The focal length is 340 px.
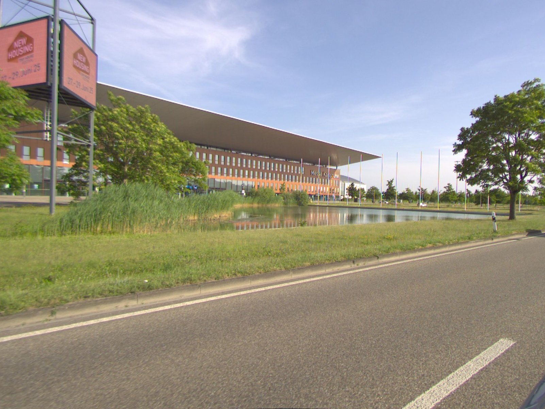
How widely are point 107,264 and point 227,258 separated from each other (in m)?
3.22

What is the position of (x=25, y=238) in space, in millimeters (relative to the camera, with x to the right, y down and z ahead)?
(-8894, 1170, 12705)

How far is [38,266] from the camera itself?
338 inches

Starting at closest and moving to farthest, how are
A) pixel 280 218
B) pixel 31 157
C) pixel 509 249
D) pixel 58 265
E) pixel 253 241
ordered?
pixel 58 265, pixel 509 249, pixel 253 241, pixel 280 218, pixel 31 157

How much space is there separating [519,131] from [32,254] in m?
39.6

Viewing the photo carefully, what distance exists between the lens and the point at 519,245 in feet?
37.8

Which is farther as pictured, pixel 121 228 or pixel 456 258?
pixel 121 228

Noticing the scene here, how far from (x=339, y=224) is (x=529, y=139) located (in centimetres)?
2122

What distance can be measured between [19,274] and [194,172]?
56.5 meters

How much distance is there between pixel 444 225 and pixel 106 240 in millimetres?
20533

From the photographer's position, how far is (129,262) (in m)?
9.26

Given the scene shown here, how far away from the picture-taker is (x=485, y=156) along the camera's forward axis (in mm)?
33449

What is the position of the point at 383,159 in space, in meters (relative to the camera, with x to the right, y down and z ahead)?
(25.64, -9.99, 76.96)

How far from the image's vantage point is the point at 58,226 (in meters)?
14.0

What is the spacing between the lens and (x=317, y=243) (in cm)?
1325

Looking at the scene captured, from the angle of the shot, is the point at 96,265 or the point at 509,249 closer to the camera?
the point at 96,265

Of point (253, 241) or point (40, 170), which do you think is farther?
point (40, 170)

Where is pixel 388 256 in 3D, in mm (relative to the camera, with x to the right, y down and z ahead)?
(3138, 1359, 8968)

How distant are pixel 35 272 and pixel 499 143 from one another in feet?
117

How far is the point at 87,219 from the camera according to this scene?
14273mm

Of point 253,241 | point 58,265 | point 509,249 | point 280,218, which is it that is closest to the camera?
point 58,265

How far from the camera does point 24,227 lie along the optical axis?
1545 cm

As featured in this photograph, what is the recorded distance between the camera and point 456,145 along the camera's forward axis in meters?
35.3
